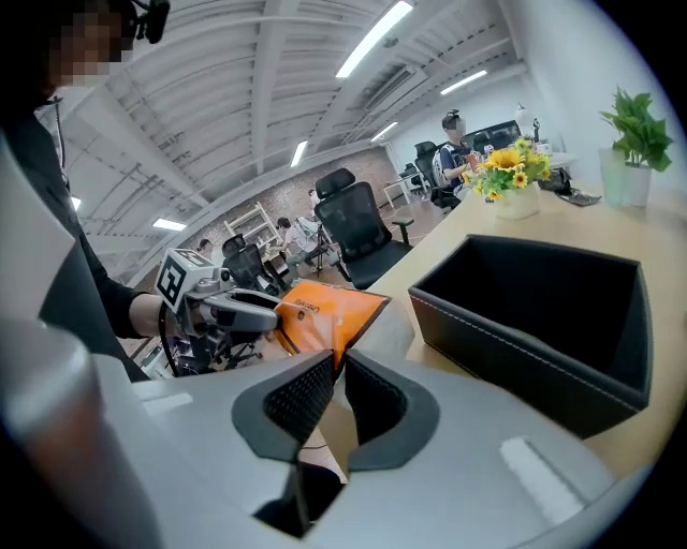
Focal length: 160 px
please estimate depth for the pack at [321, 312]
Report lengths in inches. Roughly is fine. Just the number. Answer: 5
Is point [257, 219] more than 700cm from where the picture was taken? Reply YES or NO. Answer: NO
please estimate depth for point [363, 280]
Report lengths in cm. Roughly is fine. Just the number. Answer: 106
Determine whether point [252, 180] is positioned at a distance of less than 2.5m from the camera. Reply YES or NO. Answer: NO
